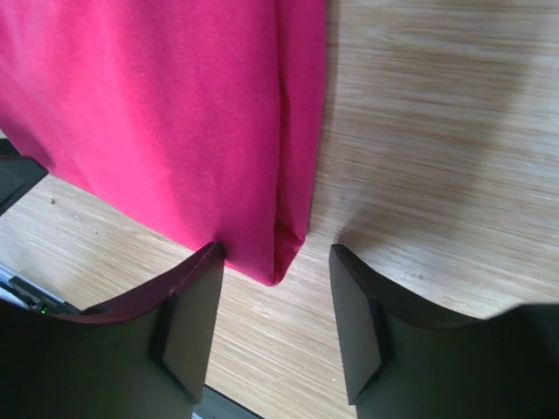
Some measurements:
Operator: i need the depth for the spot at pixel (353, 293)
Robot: 10.5 centimetres
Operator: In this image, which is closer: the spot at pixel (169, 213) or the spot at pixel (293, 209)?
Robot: the spot at pixel (293, 209)
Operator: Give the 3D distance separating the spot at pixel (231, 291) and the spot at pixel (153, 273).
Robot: 7.9 centimetres
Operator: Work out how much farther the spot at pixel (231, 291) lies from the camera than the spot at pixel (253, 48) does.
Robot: 11.8 centimetres
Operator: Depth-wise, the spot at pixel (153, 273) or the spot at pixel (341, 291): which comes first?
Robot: the spot at pixel (341, 291)
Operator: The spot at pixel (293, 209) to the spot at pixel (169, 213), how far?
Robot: 6.1 centimetres
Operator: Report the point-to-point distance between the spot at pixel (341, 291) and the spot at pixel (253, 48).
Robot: 8.6 centimetres
